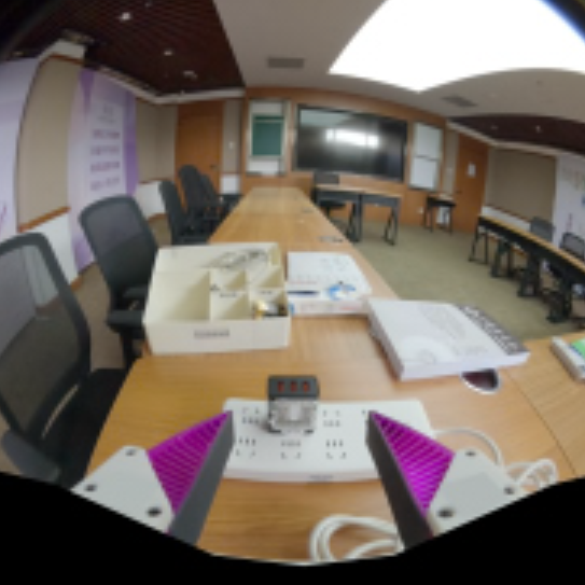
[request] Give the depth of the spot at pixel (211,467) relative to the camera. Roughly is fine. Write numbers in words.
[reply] ten centimetres
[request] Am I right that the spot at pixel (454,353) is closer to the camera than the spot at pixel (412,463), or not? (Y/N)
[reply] N
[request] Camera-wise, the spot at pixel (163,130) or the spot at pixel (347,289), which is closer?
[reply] the spot at pixel (347,289)
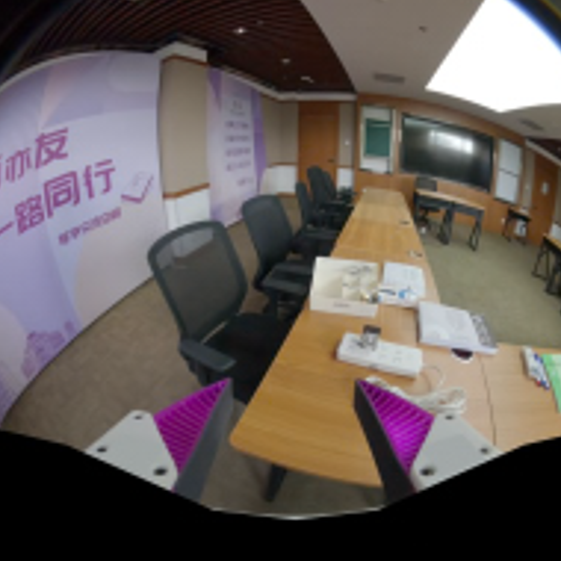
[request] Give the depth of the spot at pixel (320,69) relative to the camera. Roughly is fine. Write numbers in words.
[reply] three hundred two centimetres
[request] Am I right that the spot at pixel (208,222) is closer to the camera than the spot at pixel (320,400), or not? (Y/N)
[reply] N
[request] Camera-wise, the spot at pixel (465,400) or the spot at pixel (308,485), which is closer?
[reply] the spot at pixel (465,400)
